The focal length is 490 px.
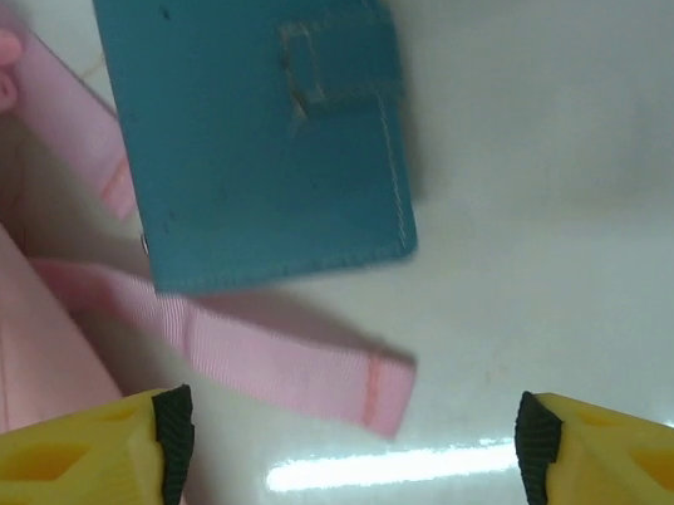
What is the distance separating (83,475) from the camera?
6.3 centimetres

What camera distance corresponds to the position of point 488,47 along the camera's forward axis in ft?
0.400

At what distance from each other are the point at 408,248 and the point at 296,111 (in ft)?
0.148

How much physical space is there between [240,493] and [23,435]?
12.2 centimetres

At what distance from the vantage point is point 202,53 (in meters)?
0.132

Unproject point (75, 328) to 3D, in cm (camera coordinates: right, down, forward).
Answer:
(-8.3, 2.4, 15.8)

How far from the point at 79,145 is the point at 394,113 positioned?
10.9 centimetres

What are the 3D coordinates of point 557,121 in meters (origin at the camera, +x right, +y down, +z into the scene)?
(0.056, -0.033, 0.121)

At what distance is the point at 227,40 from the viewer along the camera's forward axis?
5.07 inches

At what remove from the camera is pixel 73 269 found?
0.174m

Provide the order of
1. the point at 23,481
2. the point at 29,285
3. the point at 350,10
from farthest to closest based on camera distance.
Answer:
the point at 29,285 > the point at 350,10 > the point at 23,481

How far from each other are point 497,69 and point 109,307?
0.146 metres

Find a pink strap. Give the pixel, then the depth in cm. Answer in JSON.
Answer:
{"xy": [262, 358], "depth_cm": 16.3}

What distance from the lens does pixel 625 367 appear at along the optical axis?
0.131 metres

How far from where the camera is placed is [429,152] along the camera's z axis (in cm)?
13.2

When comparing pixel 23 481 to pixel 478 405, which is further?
pixel 478 405

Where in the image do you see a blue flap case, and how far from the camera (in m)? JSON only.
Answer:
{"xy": [250, 113], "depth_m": 0.131}

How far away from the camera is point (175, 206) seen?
141mm

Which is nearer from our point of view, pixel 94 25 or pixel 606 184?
pixel 606 184
